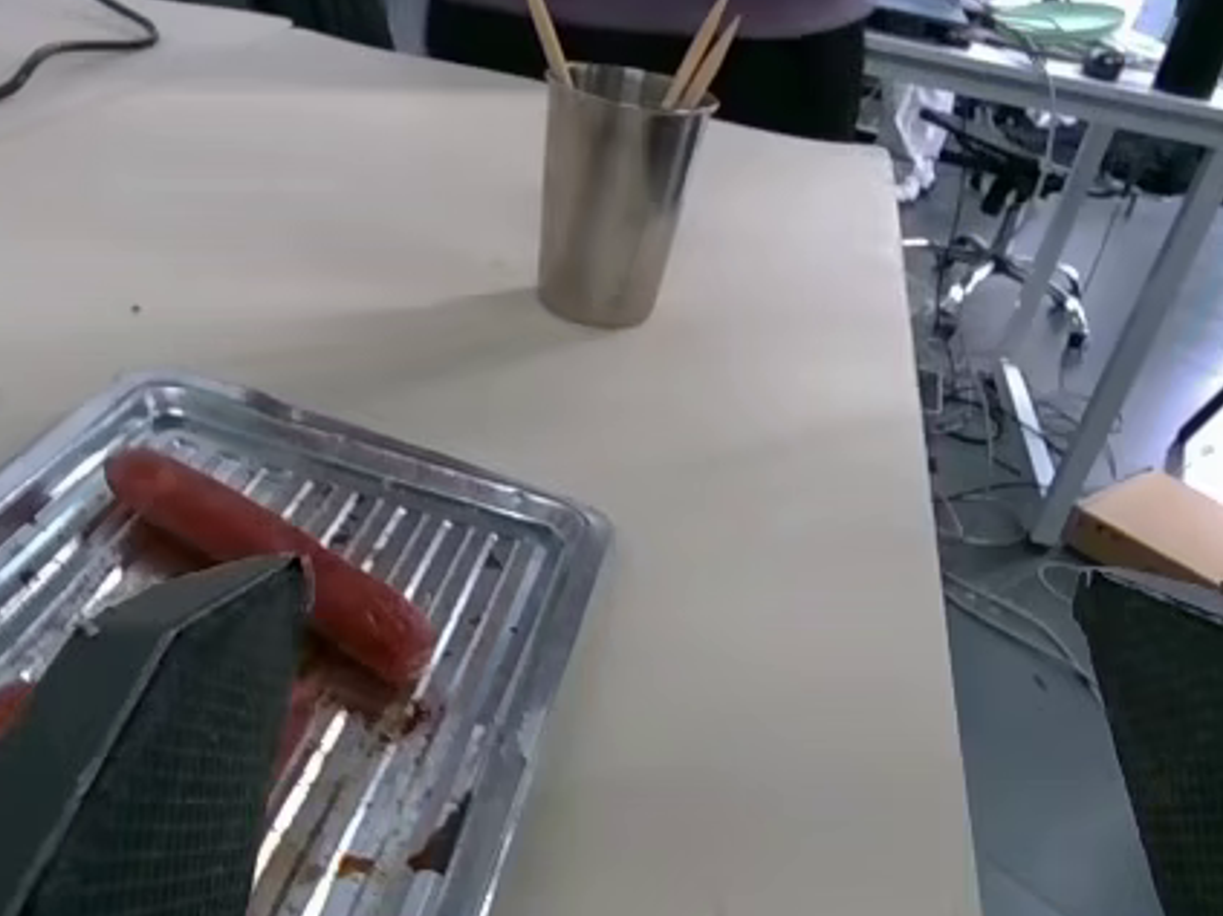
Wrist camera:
<question>Would nudging the camera rightward bring the red-brown sausage closer to the middle of the view?</question>
<answer>no</answer>
<question>To separate the red-brown sausage from the shiny grey cylinder @ (620,151) by inserting the gripper between them, on which side of the shiny grey cylinder @ (620,151) does it enter in the image, right or left?</question>
<answer>left</answer>
<question>If the camera may only move in a straight line, which of the red-brown sausage or the shiny grey cylinder @ (620,151) is the shorter trip to bump?</question>
<answer>the red-brown sausage</answer>
